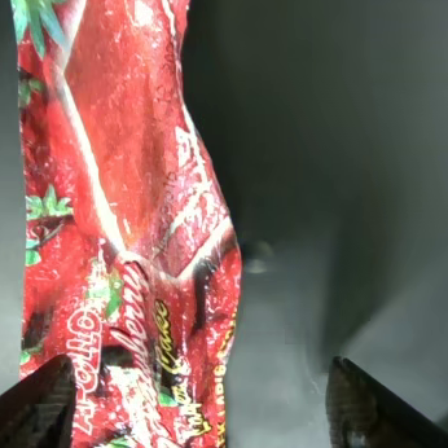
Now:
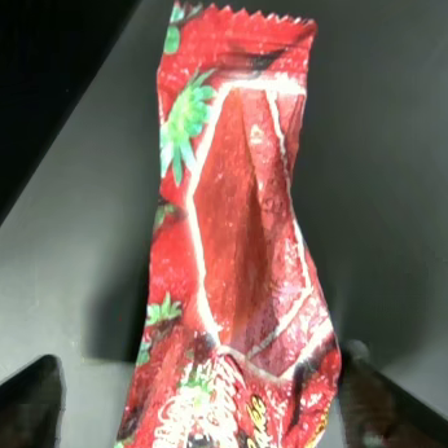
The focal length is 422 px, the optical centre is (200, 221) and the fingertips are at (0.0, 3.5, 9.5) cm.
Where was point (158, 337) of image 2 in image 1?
[47, 235]
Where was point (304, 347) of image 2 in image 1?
[202, 245]
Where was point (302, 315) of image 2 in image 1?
[199, 212]
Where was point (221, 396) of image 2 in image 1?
[131, 306]
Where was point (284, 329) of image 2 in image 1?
[178, 226]
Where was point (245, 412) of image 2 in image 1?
[151, 318]
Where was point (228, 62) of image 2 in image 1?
out of view
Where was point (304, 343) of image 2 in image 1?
[202, 241]
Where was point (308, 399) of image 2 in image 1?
[212, 303]
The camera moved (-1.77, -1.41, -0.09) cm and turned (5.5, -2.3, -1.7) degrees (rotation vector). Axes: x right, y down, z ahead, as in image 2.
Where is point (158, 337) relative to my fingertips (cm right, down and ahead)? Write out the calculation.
In image 1: (47, 235)
Lens distortion: small
Without the rotation = (47, 235) rotated by (-5.5, 2.3, 1.7) degrees = (64, 271)
Shift in x = 64 - 158 = -94 px
Pixels from centre = 64 - 200 = -136 px
Depth = (focal length * move right - pixels from centre * move ahead) / shift = (422 * (-1.77) - (-136) * (-0.09)) / (-94) = (-746.94 - 12.24) / (-94) = -759.18 / (-94) = 8.1 cm
Right of the camera = (x - centre x) * depth / focal length = (158 - 200) * 8.1 / 422 = -0.8 cm
Down from the camera = (y - centre y) * depth / focal length = (337 - 221) * 8.1 / 422 = 2.2 cm
From the fingertips = (right, down, depth) - fingertips = (-0.8, 2.2, 8.1) - (0.0, 3.5, 9.5) = (-0.8, -1.3, -1.4) cm
Is that point where the fingertips would close? maybe
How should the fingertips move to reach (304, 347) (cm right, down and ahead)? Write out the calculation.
In image 1: (202, 245)
Lens distortion: small
Without the rotation = (202, 245) rotated by (-5.5, 2.3, 1.7) degrees = (218, 286)
Shift in x = 218 - 304 = -86 px
Pixels from centre = 218 - 200 = 18 px
Depth = (focal length * move right - pixels from centre * move ahead) / shift = (422 * (-1.77) - 18 * (-0.09)) / (-86) = (-746.94 - (-1.62)) / (-86) = -745.32 / (-86) = 8.7 cm
Right of the camera = (x - centre x) * depth / focal length = (304 - 200) * 8.7 / 422 = 2.1 cm
Down from the camera = (y - centre y) * depth / focal length = (347 - 221) * 8.7 / 422 = 2.6 cm
From the fingertips = (right, down, depth) - fingertips = (2.1, 2.6, 8.7) - (0.0, 3.5, 9.5) = (2.1, -0.9, -0.8) cm
Is that point where the fingertips would close? maybe
